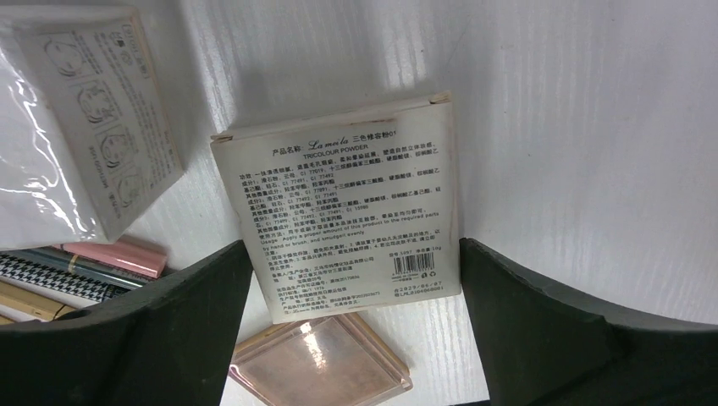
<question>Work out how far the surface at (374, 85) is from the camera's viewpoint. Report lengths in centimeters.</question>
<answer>12.1 centimeters</answer>
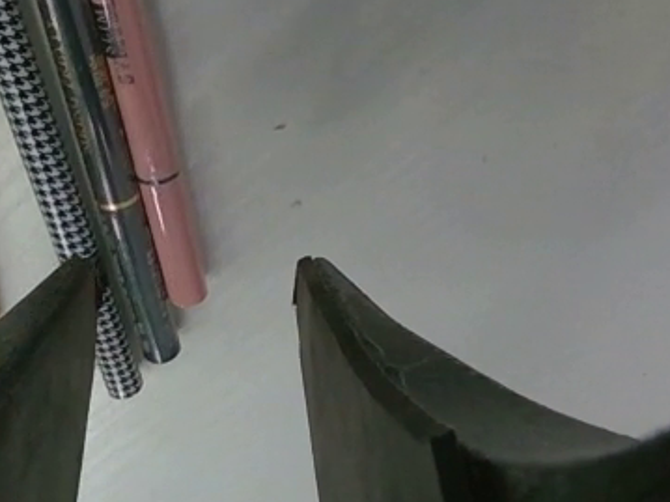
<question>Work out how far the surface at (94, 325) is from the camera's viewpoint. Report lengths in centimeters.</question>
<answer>12.3 centimeters</answer>
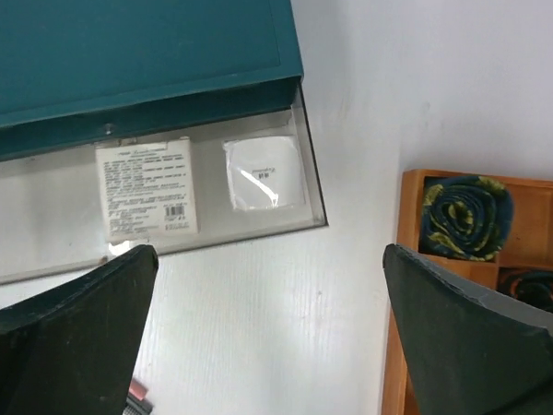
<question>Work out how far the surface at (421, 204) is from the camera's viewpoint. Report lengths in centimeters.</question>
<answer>38.8 centimeters</answer>
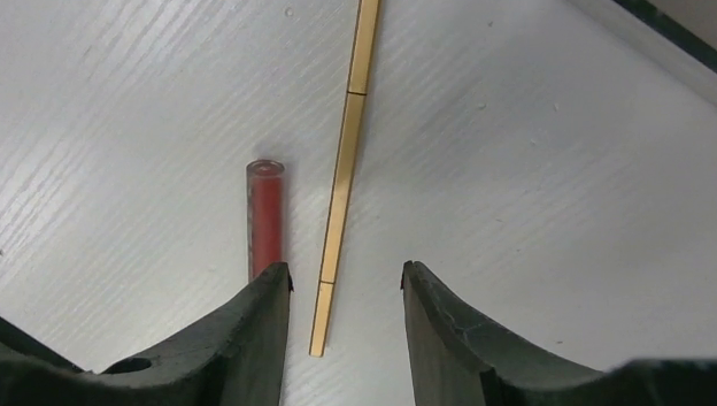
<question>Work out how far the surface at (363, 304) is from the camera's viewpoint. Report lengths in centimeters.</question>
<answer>20.0 centimeters</answer>
